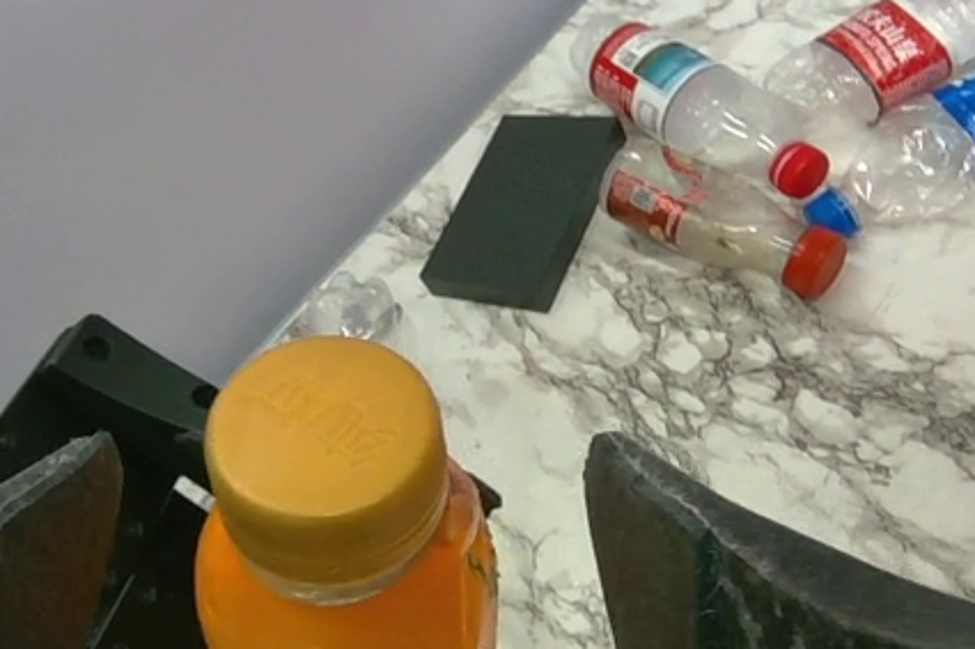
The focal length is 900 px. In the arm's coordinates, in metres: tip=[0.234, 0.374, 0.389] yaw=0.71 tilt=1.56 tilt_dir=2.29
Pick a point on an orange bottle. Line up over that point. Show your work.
Orange bottle: at (347, 574)
Going straight down, the gripper lands at: (348, 456)
Offset right in the image ~ -0.003 m
Offset up in the image ~ -0.017 m
Image right, in the arm's axes = (cos(yaw), sin(yaw)) = (cos(0.71), sin(0.71)) = (0.758, 0.652)
Image up, in the arm's axes = (-sin(yaw), cos(yaw)) = (-0.652, 0.758)
Move = offset right * image right + offset up * image up = -0.003 * (0.758, 0.652) + (-0.017) * (-0.652, 0.758) = (0.009, -0.015) m
New position = tip + move = (0.234, 0.374) + (0.009, -0.015) = (0.243, 0.359) m
Distance to move = sqrt(0.009**2 + (-0.015)**2) = 0.017 m
Lined up already (within 0.02 m)? 0.017 < 0.02, so yes
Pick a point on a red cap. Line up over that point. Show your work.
Red cap: at (813, 269)
Going straight down, the gripper lands at: (348, 456)
Offset right in the image ~ 0.114 m
Offset up in the image ~ 0.272 m
Image right, in the arm's axes = (cos(yaw), sin(yaw)) = (cos(0.71), sin(0.71)) = (0.758, 0.652)
Image up, in the arm's axes = (-sin(yaw), cos(yaw)) = (-0.652, 0.758)
Move = offset right * image right + offset up * image up = 0.114 * (0.758, 0.652) + 0.272 * (-0.652, 0.758) = (-0.091, 0.281) m
New position = tip + move = (0.234, 0.374) + (-0.091, 0.281) = (0.143, 0.655) m
Distance to move = sqrt((-0.091)**2 + 0.281**2) = 0.295 m
Lined up already (within 0.02 m)? 0.295 >= 0.02, so no
